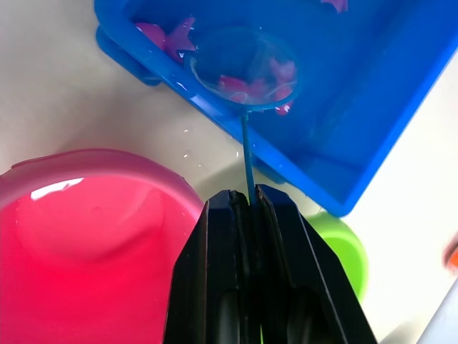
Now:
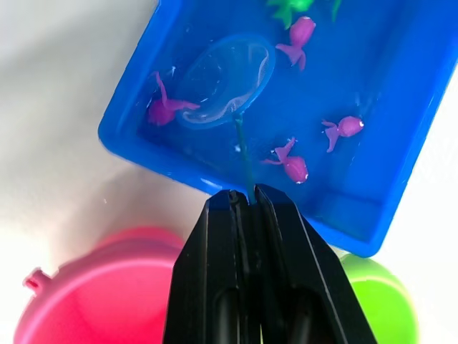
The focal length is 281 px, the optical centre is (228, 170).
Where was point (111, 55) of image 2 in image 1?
out of view
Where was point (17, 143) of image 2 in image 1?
out of view
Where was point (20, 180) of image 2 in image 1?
out of view
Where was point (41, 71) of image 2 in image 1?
out of view
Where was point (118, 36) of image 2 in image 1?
out of view
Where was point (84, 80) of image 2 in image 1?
out of view
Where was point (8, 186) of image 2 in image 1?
out of view
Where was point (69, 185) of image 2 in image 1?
out of view
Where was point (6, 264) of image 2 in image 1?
out of view
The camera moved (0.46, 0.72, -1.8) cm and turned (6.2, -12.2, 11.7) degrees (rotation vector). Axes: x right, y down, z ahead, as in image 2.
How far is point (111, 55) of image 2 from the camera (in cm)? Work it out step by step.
Same point in image 1: out of view, so can't triangulate
Depth by eye ≈ 20.9 cm
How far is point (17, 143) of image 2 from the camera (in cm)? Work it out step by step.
Same point in image 1: out of view, so can't triangulate
Depth by eye ≈ 20.1 cm
